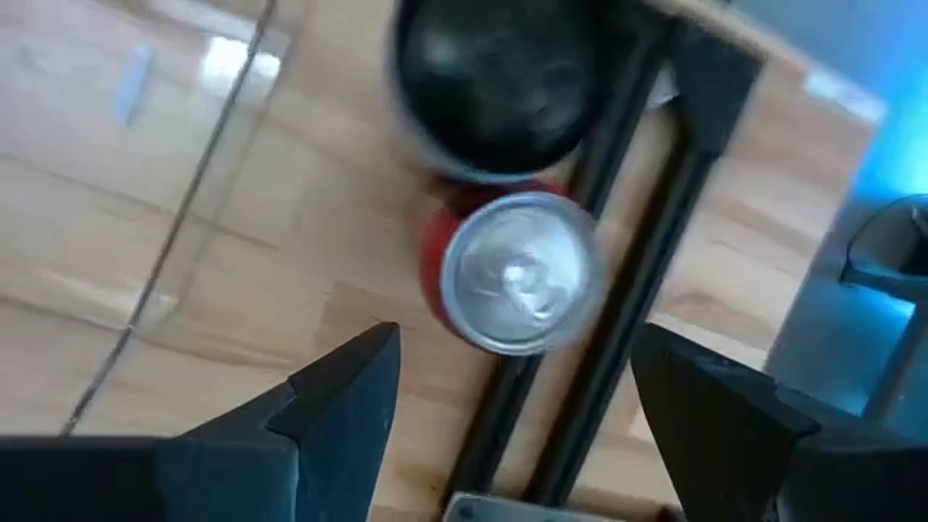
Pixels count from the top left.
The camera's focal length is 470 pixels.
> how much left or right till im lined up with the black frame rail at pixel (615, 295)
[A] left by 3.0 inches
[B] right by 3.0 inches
B
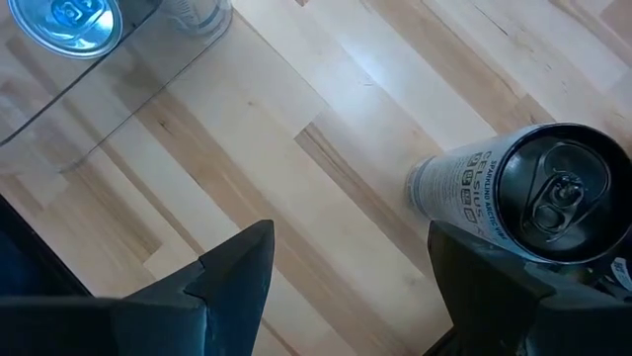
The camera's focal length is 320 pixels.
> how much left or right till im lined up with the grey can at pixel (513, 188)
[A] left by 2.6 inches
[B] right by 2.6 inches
B
